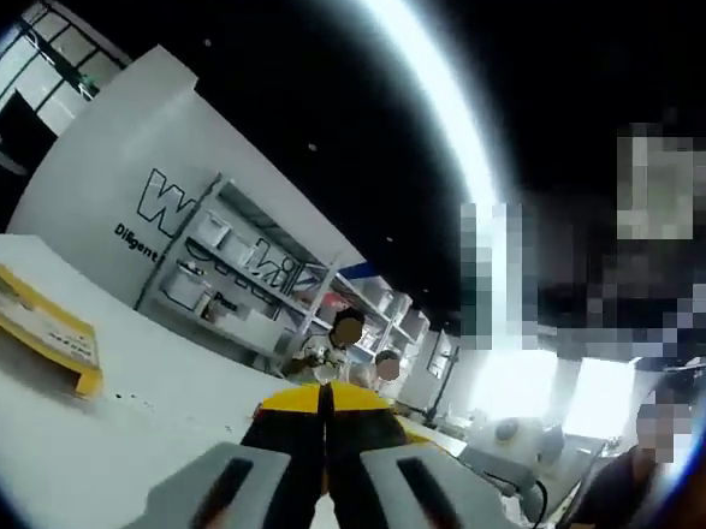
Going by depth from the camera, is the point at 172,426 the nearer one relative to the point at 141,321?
Yep.
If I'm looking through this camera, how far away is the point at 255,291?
Roughly 274 centimeters.
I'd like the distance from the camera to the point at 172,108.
Roughly 171 centimeters.
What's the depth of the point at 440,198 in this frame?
Roughly 241 centimeters.
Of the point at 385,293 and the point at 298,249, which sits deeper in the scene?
The point at 385,293.
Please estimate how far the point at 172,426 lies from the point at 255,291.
Roughly 262 centimeters.
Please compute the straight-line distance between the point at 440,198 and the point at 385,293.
Roughly 165 centimeters.
